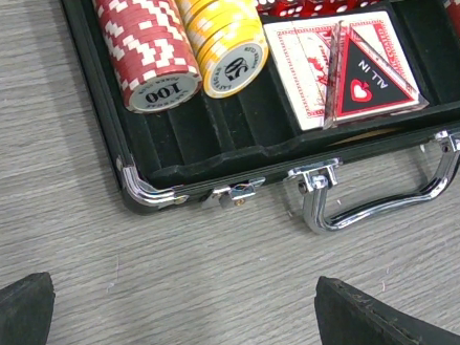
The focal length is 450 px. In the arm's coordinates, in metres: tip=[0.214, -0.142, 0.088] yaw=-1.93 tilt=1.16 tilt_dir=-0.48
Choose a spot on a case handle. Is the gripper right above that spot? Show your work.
Case handle: pixel (319, 178)
Spot straight below the gripper: (139, 309)
Error right in the picture ≈ 0.085 m
Error up in the picture ≈ 0.065 m
Picture right, in the arm's axes = (cos(yaw), sin(yaw)) = (cos(-1.93), sin(-1.93)) = (-0.352, -0.936)
Picture up, in the arm's axes = (-sin(yaw), cos(yaw)) = (0.936, -0.352)
Move = error right × picture right + error up × picture up = 0.085 × (-0.352, -0.936) + 0.065 × (0.936, -0.352) = (0.031, -0.102) m
Goal = tip + move = (0.214, -0.142) + (0.031, -0.102) = (0.245, -0.244) m
Length of the move = √(0.031² + (-0.102)²) = 0.107 m
Lined up (within 0.02 m)? 0.107 ≥ 0.02, so no
